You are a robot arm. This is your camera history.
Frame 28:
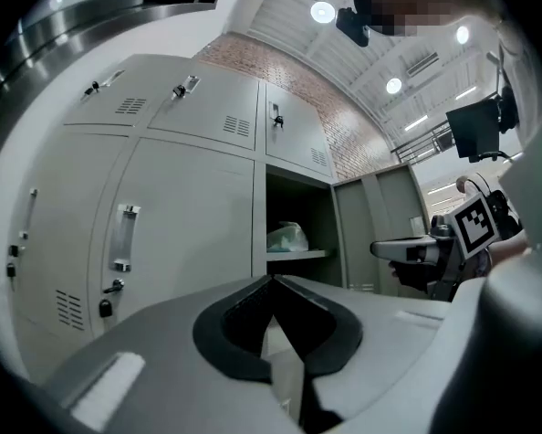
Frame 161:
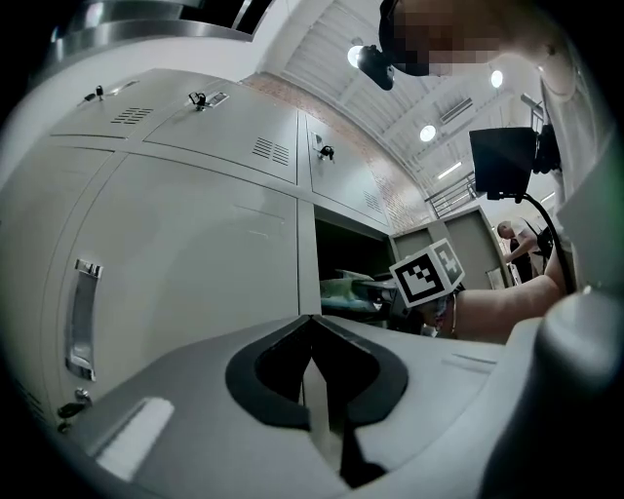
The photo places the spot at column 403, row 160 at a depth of 377.6cm.
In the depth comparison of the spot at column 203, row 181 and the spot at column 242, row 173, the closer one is the spot at column 203, row 181.
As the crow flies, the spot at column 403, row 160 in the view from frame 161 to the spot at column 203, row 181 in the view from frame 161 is 538.2cm.
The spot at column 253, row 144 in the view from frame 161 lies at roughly 21.7cm from the camera.
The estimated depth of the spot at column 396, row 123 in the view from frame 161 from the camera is 293.2cm.
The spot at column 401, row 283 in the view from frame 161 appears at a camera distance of 17.8cm.
